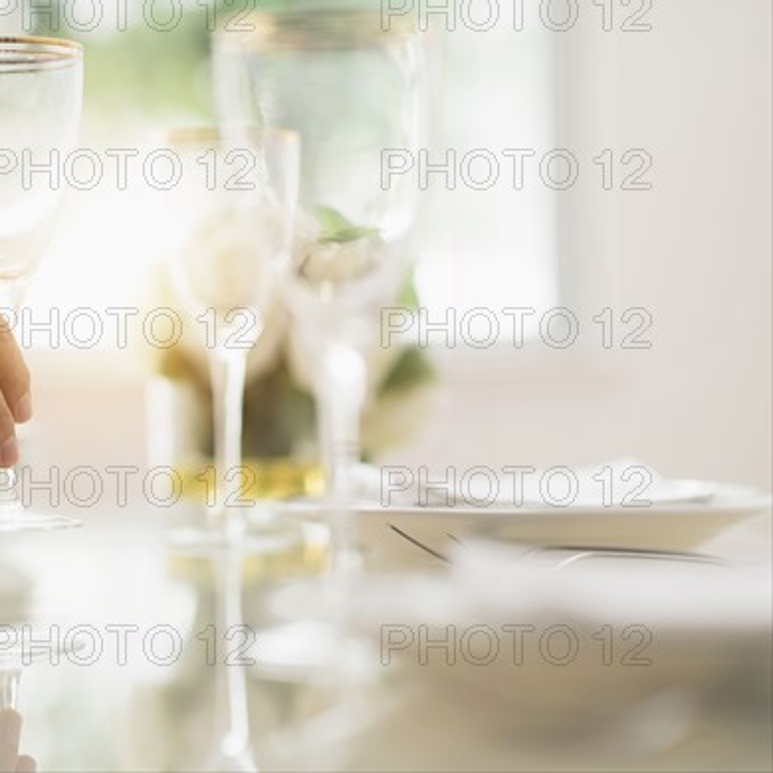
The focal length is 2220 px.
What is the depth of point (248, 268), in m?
1.827
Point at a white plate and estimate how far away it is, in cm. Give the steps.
Position in the image: (553, 526)
Endpoints: (308, 506), (768, 510)
Size in the image = √((768 − 308)² + (510 − 506)²) = 460 px
True size ≈ 26.0 cm
Depth = focal length × true size ÷ size in the image = 2220 × 26.0 ÷ 460 = 125.5 cm
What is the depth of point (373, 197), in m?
1.296
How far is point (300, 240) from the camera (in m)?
1.302
